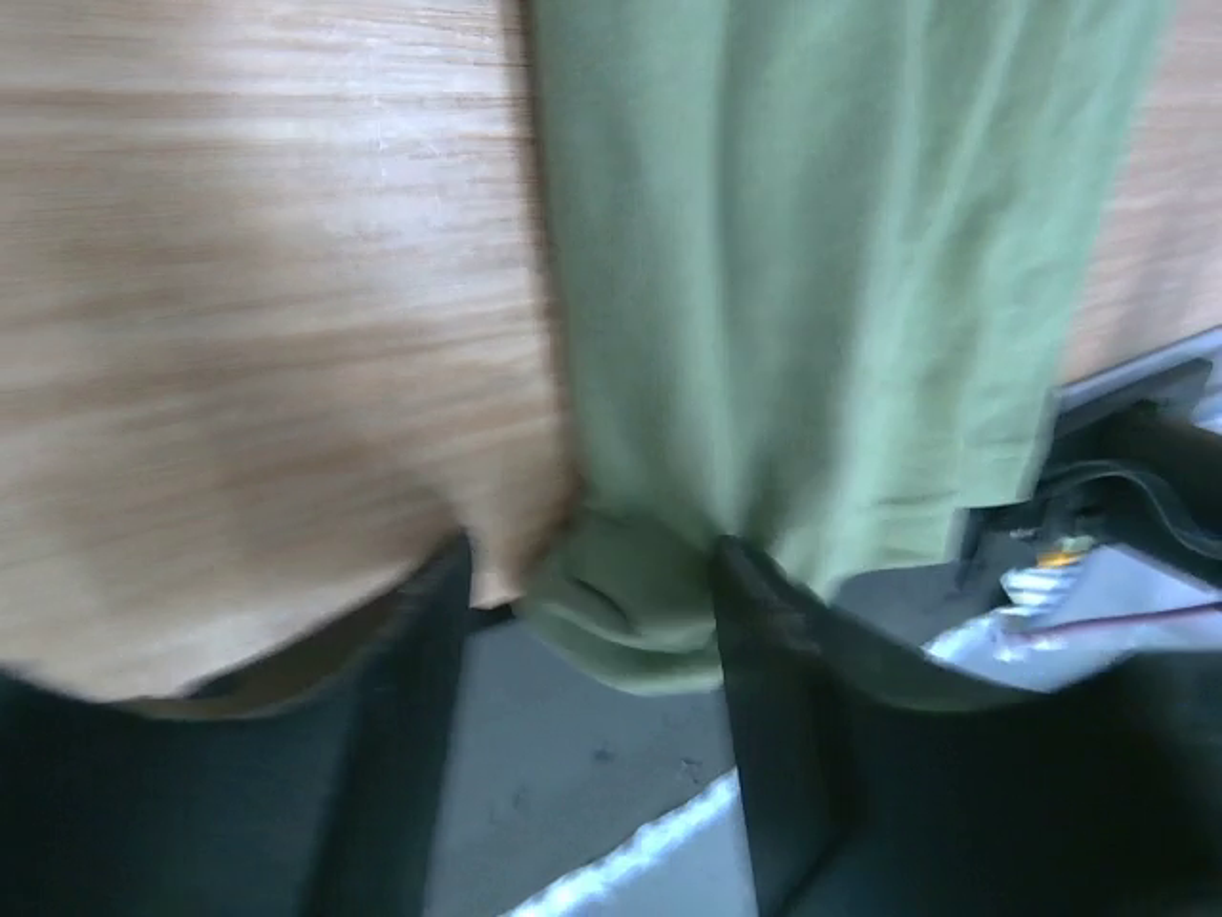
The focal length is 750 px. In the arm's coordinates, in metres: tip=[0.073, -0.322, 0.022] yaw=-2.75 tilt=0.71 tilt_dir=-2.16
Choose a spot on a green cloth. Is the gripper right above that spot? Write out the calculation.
Green cloth: pixel (825, 209)
Spot straight below the gripper: (570, 532)
Gap right in the image ≈ 0.055 m
Gap up in the image ≈ 0.060 m
Image right, in the arm's axes = (cos(yaw), sin(yaw)) = (cos(-2.75), sin(-2.75)) = (-0.924, -0.382)
Image up, in the arm's axes = (-sin(yaw), cos(yaw)) = (0.382, -0.924)
Move = gap right · image right + gap up · image up = 0.055 · (-0.924, -0.382) + 0.060 · (0.382, -0.924) = (-0.028, -0.076) m
Goal = tip + move = (0.073, -0.322) + (-0.028, -0.076) = (0.045, -0.398) m
Length of the move = √((-0.028)² + (-0.076)²) = 0.081 m
Lined up (within 0.02 m)? 0.081 ≥ 0.02, so no
